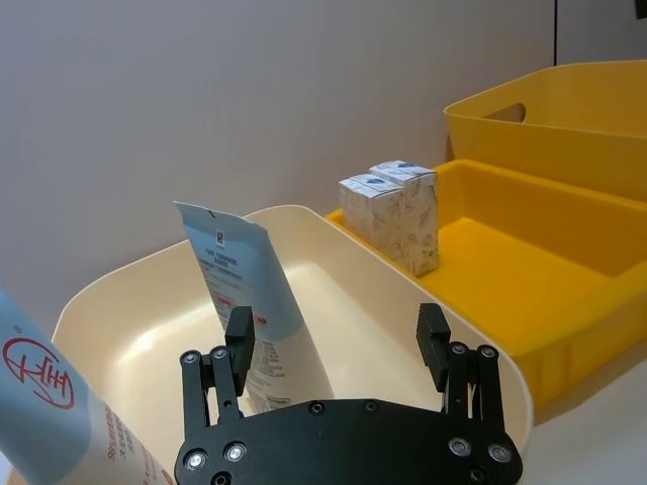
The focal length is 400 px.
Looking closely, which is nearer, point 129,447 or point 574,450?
point 129,447

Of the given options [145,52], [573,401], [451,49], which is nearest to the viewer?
[573,401]

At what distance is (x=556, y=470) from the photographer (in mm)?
214

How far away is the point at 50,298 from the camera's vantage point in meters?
0.386

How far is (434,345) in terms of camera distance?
6.33 inches

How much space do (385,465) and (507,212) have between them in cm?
35.0

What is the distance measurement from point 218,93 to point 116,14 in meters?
0.100

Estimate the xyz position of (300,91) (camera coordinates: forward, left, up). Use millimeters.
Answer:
(405, 22, 156)

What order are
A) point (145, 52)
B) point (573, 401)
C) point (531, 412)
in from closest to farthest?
1. point (531, 412)
2. point (573, 401)
3. point (145, 52)

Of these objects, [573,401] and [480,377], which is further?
[573,401]

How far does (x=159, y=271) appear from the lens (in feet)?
1.339

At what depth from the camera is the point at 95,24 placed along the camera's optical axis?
12.80 inches

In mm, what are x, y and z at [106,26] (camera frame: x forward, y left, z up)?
(328, 180, 181)

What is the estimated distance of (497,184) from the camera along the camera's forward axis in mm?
394

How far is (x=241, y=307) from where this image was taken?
175mm

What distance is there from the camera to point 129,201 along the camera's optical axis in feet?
1.261

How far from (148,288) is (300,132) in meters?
0.226

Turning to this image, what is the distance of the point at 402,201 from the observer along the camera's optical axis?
0.339 m

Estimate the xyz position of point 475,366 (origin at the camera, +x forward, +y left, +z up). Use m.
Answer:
(0.151, -0.058, -0.047)

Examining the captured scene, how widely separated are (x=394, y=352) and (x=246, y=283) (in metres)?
0.167

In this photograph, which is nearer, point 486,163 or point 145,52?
point 145,52

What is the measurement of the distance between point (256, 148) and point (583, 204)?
30.0 cm

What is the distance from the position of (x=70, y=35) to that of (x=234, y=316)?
303mm
